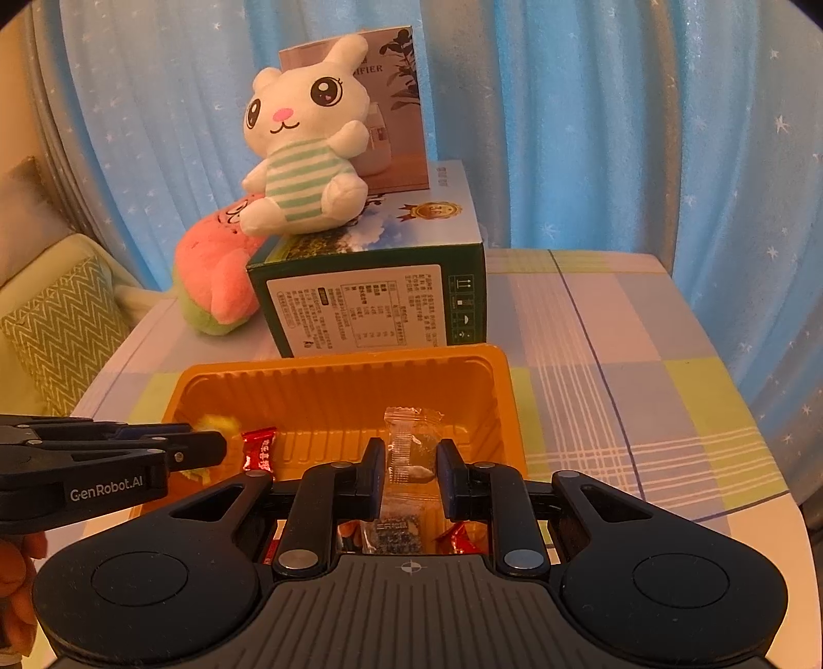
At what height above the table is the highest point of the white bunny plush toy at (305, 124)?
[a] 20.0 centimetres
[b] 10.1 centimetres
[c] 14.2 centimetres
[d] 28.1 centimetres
d
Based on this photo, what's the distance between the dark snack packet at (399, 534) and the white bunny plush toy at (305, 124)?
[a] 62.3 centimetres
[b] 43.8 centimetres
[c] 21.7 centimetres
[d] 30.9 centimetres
d
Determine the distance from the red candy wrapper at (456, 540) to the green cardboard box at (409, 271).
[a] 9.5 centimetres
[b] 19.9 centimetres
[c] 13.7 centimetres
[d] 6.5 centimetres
b
